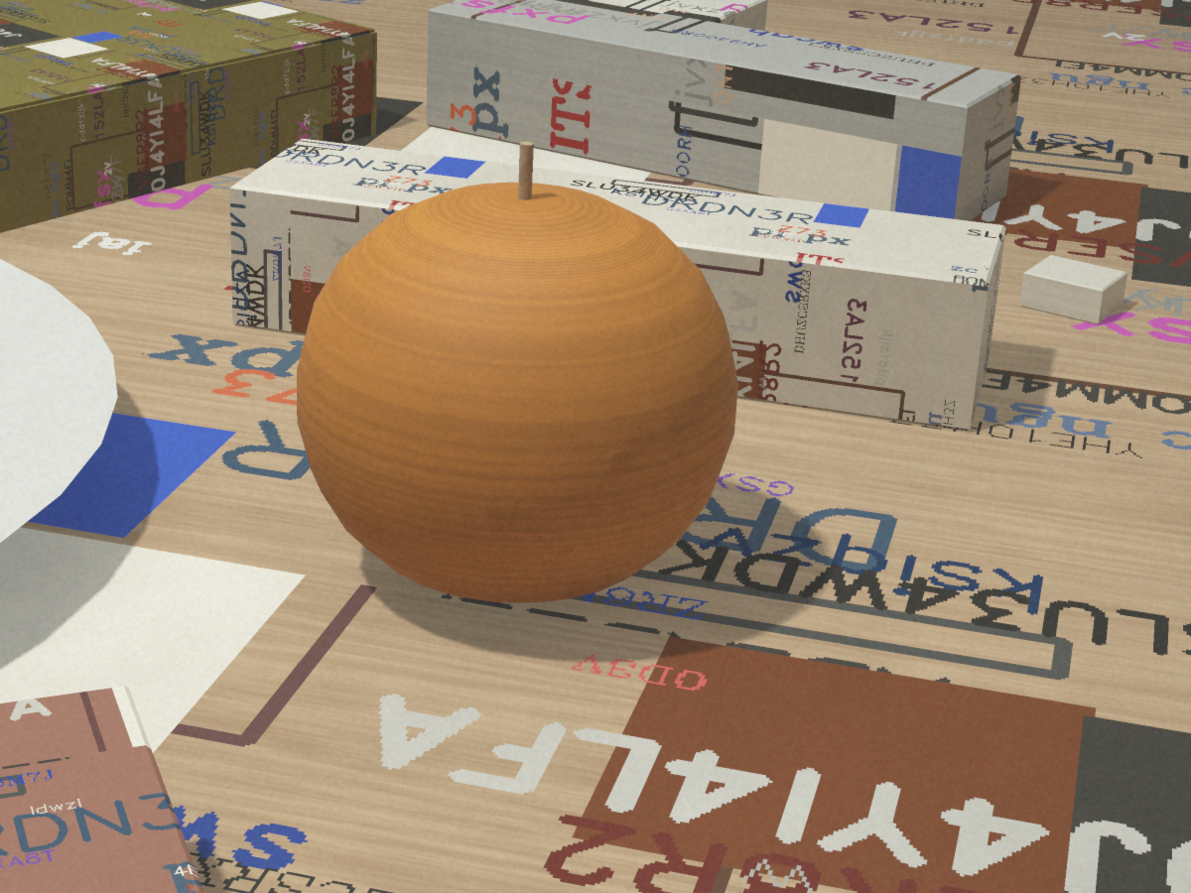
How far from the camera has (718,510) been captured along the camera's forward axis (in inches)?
17.97

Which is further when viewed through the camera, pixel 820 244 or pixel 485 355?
pixel 820 244

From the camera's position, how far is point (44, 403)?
0.448 m

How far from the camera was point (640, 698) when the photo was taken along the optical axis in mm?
385

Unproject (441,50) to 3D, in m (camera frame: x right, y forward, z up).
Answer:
(-0.049, 0.701, 0.127)

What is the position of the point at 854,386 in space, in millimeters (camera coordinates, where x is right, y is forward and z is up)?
(60, 504, 14)

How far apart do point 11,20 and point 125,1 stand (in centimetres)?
4.4

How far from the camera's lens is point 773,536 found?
447 millimetres

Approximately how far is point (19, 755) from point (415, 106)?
0.460 meters

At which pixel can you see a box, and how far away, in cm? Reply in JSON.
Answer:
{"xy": [725, 104], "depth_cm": 65.7}

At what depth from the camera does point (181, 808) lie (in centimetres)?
34.6

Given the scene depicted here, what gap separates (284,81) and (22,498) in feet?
0.946

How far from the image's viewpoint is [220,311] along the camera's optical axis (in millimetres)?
549

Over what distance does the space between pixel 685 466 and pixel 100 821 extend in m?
0.135

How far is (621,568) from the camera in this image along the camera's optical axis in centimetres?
39.5

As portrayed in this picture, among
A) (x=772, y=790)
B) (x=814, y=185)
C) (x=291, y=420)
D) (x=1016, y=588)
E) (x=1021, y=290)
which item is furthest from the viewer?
(x=814, y=185)

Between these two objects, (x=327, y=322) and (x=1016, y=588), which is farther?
(x=1016, y=588)

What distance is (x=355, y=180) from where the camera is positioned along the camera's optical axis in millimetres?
534
